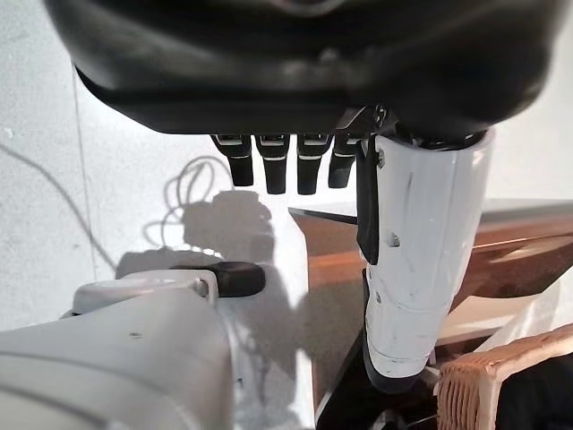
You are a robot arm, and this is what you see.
Estimate how far from the lens the point at [500, 176] is. I need it in meters.
0.746 m
Depth estimate for the point at [119, 147], please. I need it in meters.
0.518 m
What's the z-distance of the point at [276, 301] from the camera, in meters?
0.553 m
Please report the distance between the lens and the point at [226, 210]. I need it in meters.
0.550 m
is the point at [555, 98] more distant from the lens than the point at [39, 210]
Reply YES or NO.
YES
distance camera the point at [114, 166]
I need it in meters.
0.512 m
